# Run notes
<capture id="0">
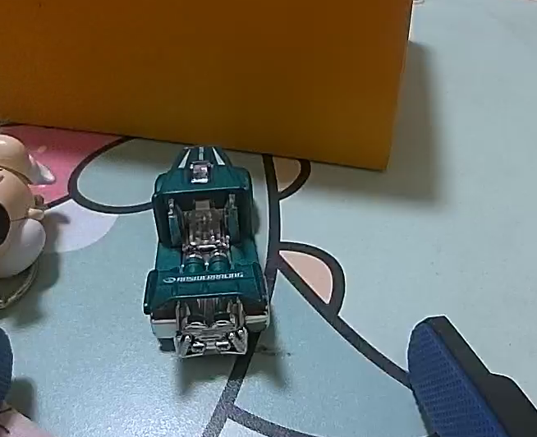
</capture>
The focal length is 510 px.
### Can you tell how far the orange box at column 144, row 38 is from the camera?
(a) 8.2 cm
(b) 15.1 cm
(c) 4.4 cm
b

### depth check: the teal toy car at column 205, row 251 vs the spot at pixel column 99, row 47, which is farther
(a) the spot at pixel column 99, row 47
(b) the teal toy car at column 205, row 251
a

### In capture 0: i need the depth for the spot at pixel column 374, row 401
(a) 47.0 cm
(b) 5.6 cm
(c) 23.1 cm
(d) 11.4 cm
d

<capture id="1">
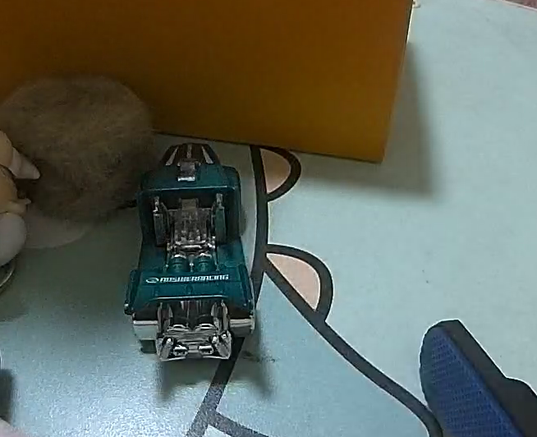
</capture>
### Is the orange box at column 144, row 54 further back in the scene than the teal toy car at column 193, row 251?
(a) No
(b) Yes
b

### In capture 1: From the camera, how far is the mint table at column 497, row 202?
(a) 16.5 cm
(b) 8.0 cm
a

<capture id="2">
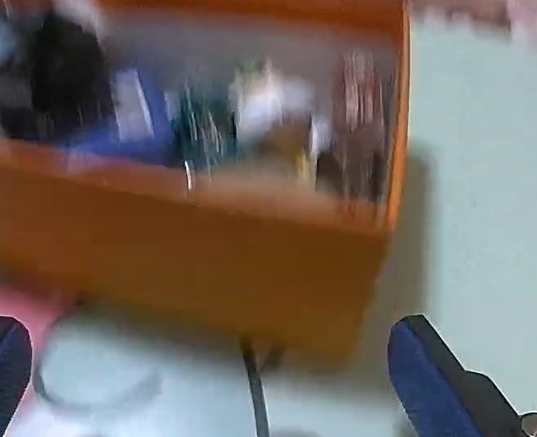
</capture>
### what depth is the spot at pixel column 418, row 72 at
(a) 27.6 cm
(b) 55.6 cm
a

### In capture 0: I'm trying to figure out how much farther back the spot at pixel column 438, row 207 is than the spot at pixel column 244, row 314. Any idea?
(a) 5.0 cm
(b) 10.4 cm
a

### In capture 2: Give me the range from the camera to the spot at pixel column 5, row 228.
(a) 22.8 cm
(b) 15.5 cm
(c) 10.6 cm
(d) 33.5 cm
b

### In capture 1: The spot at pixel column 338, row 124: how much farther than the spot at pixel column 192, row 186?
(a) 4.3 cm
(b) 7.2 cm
a

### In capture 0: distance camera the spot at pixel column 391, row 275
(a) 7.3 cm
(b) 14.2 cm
b

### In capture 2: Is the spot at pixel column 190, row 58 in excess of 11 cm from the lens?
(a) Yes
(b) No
a

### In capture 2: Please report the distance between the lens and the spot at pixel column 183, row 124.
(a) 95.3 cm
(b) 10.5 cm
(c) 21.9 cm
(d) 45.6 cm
c

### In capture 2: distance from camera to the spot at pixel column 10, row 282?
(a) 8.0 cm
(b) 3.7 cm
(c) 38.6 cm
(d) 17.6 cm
d

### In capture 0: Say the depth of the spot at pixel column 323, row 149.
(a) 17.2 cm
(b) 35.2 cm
a

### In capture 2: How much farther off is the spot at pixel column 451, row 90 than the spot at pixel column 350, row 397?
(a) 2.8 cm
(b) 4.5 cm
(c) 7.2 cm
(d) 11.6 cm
d

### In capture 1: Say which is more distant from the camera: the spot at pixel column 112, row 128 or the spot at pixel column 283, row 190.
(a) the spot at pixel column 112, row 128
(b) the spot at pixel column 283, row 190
b

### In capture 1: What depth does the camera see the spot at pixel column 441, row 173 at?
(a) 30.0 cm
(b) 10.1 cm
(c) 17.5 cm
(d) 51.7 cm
c

